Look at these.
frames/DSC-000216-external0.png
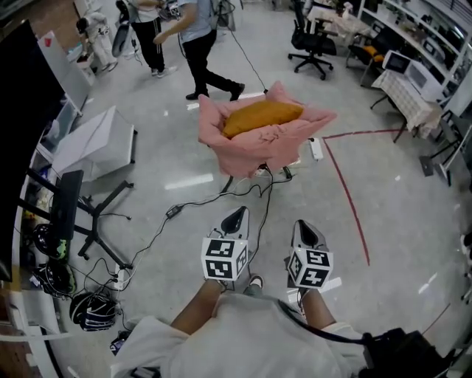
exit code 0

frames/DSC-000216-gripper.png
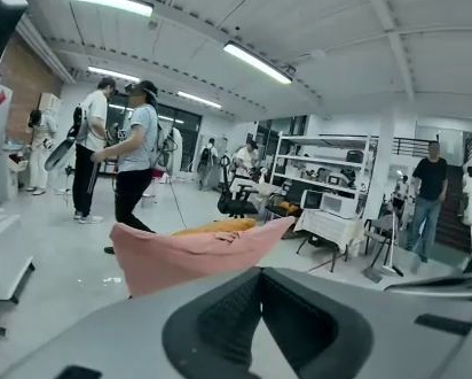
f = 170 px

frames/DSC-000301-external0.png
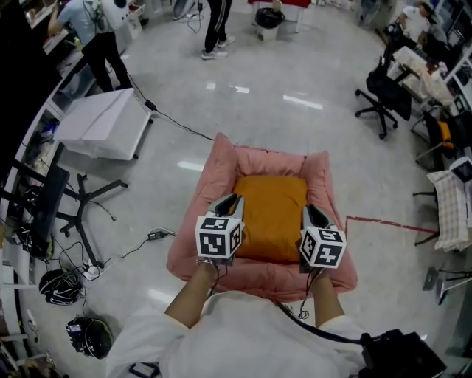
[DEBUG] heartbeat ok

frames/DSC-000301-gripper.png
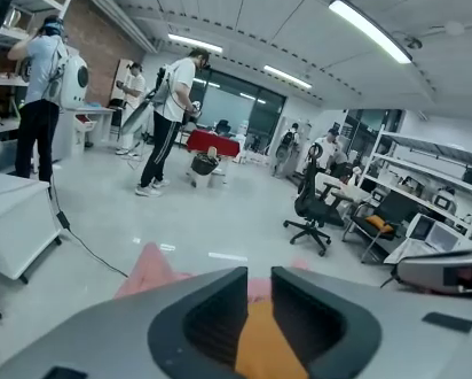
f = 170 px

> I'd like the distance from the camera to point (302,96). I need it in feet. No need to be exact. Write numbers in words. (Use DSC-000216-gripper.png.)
Ten feet
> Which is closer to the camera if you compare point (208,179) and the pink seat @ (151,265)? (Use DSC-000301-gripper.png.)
The pink seat @ (151,265)
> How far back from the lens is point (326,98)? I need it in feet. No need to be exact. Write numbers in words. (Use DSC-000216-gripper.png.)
Ten feet
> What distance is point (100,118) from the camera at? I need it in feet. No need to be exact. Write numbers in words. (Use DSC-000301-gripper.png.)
Nine feet
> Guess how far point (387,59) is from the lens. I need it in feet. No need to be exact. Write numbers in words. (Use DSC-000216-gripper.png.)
Five feet
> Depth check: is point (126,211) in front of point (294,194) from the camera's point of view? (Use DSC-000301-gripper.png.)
Yes
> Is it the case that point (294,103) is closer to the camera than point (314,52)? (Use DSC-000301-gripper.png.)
No
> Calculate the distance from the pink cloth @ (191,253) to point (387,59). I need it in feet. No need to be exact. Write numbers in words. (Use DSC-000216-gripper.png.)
Ten feet
